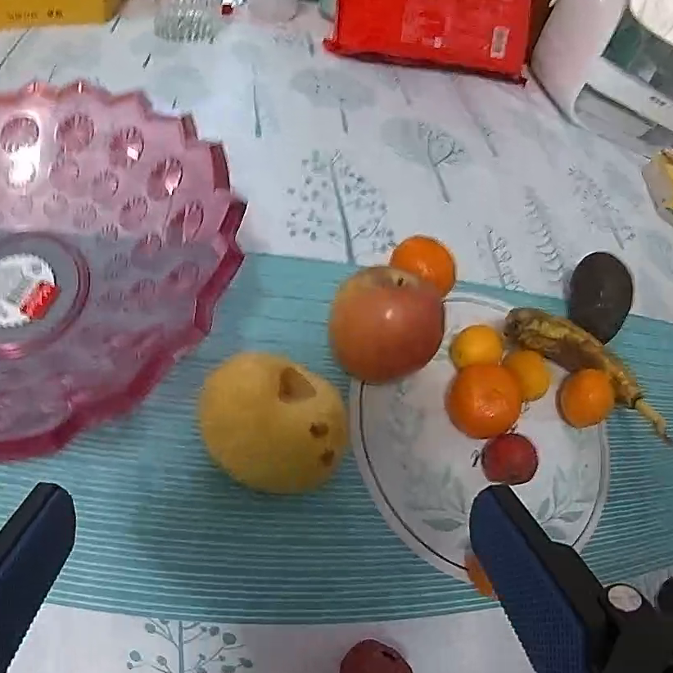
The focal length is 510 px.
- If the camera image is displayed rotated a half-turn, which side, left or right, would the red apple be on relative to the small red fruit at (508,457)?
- Right
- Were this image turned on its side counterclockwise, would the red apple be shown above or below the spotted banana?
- Below
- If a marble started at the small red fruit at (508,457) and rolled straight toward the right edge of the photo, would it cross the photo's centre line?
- No
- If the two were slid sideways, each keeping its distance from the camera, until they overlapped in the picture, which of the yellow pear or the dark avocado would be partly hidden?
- The dark avocado
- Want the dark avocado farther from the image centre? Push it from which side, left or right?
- Left
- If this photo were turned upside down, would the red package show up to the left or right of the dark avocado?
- Right
